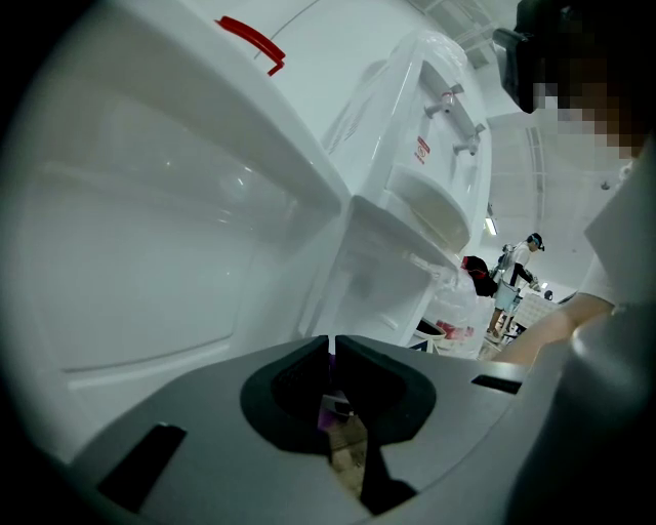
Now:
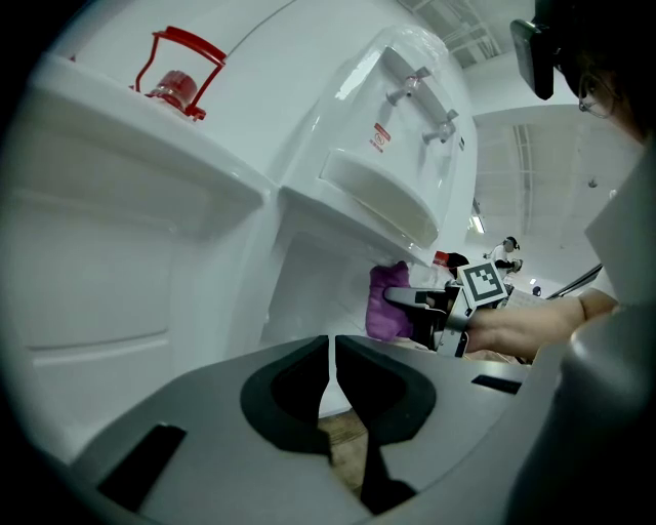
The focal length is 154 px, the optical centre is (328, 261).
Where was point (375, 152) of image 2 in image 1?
[419, 164]
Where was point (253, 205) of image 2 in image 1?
[333, 212]
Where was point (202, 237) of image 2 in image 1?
[279, 240]
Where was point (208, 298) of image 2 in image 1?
[278, 301]
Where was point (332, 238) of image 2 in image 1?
[383, 243]
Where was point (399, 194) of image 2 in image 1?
[447, 206]
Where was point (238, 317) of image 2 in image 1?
[303, 318]
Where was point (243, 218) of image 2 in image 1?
[321, 224]
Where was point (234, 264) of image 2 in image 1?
[308, 266]
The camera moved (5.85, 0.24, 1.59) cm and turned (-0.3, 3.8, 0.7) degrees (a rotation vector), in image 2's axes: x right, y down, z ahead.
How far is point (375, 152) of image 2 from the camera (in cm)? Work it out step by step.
Same point in image 1: (419, 164)
Lens distortion: too large to triangulate
Depth ≈ 18.9 cm
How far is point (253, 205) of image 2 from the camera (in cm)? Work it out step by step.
Same point in image 1: (333, 212)
Lens distortion: too large to triangulate
Depth ≈ 12.3 cm
